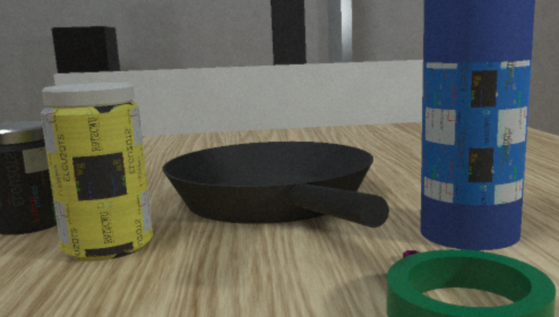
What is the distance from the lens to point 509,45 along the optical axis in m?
0.415

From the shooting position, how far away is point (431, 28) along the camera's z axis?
44.2 centimetres

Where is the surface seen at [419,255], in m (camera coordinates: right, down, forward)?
(0.100, 0.069, 0.384)

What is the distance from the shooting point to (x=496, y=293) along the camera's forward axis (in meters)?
0.370

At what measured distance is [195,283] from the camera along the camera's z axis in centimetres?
41.5

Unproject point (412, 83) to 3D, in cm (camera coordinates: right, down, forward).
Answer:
(28.3, -16.0, 115.1)

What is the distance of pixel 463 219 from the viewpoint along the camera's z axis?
1.467 feet

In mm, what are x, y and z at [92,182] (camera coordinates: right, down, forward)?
(-152, 20, 452)

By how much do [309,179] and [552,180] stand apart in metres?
0.300

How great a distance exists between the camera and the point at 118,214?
1.521ft

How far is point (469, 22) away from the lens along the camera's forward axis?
16.35 inches

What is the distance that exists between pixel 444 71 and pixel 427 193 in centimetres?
10.7

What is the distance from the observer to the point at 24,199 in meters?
0.540

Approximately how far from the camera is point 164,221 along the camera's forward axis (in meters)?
0.570
